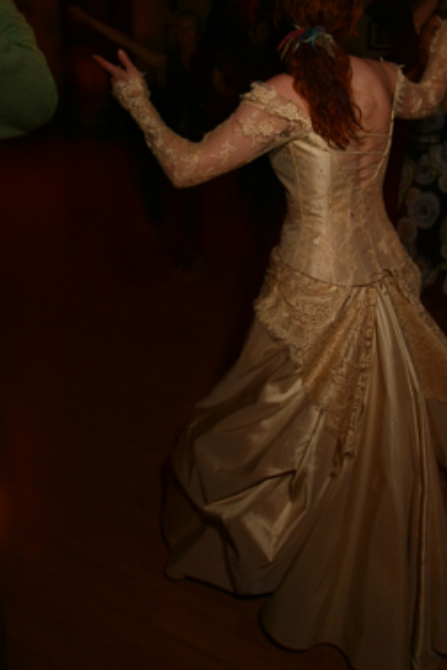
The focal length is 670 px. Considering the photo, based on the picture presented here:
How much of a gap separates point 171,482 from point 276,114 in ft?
3.94

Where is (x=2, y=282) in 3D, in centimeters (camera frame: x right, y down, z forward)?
(-147, -35, 441)

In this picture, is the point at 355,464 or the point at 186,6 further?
the point at 186,6

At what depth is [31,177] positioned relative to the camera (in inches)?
305

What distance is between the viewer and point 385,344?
167 centimetres

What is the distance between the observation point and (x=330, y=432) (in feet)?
5.60

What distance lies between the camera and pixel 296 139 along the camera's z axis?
1541 mm

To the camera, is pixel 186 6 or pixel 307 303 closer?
pixel 307 303

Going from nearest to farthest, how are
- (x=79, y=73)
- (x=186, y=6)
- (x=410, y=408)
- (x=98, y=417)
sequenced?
1. (x=410, y=408)
2. (x=98, y=417)
3. (x=186, y=6)
4. (x=79, y=73)

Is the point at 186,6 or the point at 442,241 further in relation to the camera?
the point at 186,6

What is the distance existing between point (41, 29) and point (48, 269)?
22.6 feet

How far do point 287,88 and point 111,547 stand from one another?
1.52 metres

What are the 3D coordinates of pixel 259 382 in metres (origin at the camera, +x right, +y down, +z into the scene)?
(0.09, 0.11, 1.79)

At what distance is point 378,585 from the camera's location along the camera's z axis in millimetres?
1744

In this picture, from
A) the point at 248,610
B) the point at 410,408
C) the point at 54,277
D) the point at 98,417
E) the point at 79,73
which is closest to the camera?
the point at 410,408

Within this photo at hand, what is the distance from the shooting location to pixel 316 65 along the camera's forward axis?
144 centimetres

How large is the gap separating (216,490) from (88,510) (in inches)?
29.9

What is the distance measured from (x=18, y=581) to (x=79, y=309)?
2.05m

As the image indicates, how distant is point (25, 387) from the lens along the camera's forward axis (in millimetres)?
3121

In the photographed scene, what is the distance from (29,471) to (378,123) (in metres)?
1.80

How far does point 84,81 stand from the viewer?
1005 cm

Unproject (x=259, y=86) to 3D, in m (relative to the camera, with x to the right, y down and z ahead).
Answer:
(0.08, -0.57, 1.47)

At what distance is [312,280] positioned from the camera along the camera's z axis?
167 centimetres
